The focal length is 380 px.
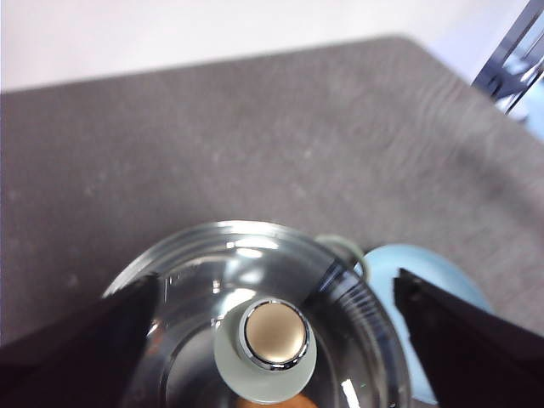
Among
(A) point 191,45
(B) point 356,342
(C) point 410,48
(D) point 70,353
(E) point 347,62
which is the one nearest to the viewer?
(D) point 70,353

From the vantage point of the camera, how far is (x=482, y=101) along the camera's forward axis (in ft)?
2.956

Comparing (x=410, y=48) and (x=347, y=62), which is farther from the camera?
(x=410, y=48)

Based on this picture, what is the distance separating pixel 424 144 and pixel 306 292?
488 mm

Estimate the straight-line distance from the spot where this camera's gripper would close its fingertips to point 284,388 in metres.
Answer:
0.143

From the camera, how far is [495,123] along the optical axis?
0.851m

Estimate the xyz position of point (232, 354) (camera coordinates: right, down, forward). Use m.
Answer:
(-0.030, 0.097, 0.252)

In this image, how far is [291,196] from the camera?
1.917 feet

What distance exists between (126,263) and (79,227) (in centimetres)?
7.7

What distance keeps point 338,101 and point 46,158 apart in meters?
0.518

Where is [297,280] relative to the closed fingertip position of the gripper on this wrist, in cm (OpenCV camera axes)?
(1.9, 4.7, 24.5)

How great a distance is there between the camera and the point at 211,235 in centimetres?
35.1

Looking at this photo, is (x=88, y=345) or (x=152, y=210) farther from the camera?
(x=152, y=210)

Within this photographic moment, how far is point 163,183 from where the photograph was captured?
21.43 inches

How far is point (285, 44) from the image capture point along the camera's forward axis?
83.7 centimetres

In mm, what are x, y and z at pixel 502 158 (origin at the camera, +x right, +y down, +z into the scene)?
(446, -92, 772)

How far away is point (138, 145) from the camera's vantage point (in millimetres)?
576

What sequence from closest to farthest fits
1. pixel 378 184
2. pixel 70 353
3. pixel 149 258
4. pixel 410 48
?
pixel 70 353 → pixel 149 258 → pixel 378 184 → pixel 410 48

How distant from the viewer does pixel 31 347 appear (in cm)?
8.2

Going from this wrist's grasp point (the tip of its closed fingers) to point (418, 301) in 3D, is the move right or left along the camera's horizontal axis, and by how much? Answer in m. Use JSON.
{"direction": "right", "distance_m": 0.041}

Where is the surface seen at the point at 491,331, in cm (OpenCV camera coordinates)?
(4.8, 2.9, 8.7)

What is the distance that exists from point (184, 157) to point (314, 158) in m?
0.213

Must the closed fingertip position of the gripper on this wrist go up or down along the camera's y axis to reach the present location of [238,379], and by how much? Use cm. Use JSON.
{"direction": "down", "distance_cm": 8.3}

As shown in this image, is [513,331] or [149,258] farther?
[149,258]

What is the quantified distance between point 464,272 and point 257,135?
0.385m

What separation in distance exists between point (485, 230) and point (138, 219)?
21.08 inches

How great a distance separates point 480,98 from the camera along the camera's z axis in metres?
0.909
